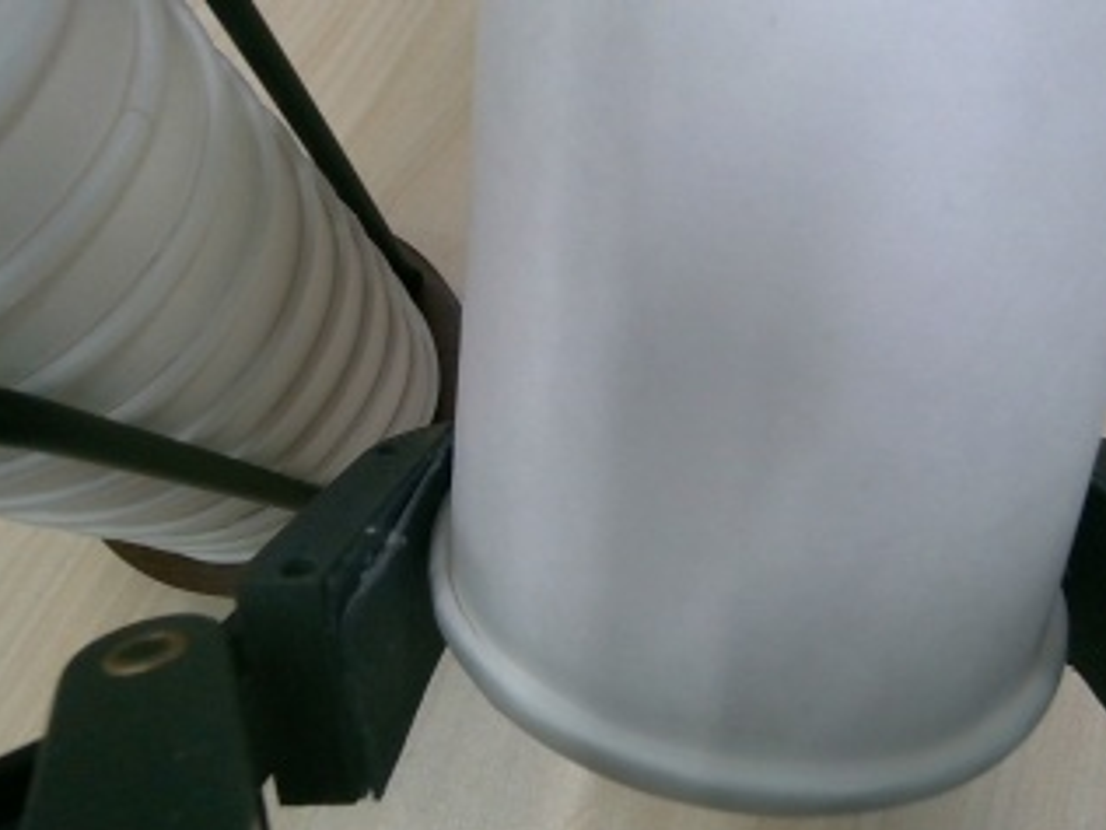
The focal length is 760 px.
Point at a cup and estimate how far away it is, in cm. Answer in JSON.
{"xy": [785, 383], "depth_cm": 5.6}
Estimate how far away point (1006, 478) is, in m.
0.061
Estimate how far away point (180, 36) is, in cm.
10.7
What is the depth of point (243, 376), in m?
0.126
